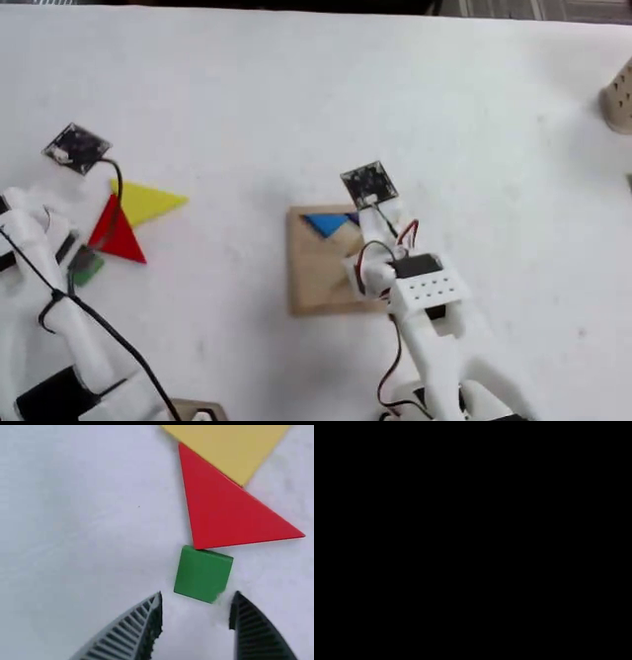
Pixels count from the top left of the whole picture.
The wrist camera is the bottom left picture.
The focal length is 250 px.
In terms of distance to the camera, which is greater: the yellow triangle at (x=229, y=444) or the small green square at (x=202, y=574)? The small green square.
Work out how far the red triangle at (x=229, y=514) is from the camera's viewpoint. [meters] 0.152 m.
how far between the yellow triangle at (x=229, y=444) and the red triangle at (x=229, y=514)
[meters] 0.039 m.
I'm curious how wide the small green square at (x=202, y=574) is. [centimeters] 3.3 cm.
